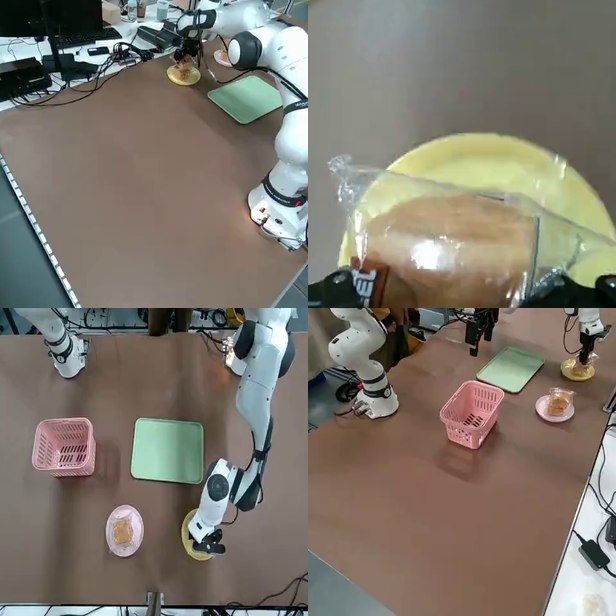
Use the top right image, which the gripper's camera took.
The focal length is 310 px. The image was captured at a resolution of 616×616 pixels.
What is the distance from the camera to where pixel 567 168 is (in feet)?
0.666

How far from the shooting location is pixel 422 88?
0.240m

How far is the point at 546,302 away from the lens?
0.285 feet

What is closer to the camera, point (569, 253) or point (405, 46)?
point (569, 253)

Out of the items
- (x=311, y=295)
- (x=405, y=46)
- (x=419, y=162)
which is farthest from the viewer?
(x=405, y=46)

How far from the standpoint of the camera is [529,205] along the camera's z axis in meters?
0.203

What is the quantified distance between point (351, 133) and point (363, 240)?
0.426ft

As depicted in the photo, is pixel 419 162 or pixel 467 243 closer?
pixel 467 243

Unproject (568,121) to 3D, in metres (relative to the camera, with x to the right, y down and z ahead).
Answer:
(0.078, -0.024, 0.223)

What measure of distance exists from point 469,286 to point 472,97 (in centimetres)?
14.7

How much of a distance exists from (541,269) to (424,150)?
0.407 ft

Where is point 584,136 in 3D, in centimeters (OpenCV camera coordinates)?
(8.8, -1.3, 22.0)

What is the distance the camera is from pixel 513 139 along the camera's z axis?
8.15 inches

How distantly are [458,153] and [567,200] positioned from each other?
0.081 meters

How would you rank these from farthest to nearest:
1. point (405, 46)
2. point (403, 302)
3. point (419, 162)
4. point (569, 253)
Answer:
point (405, 46) → point (419, 162) → point (569, 253) → point (403, 302)

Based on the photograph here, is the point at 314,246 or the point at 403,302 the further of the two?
the point at 314,246

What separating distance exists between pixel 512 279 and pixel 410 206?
0.187ft

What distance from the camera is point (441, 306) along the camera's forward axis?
121 mm

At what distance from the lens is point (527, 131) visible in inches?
8.91

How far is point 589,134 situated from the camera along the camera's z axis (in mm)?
220

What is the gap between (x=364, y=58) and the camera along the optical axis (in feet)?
0.816

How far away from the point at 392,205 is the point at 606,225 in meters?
0.136

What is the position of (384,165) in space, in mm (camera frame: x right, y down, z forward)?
(-59, 9, 238)
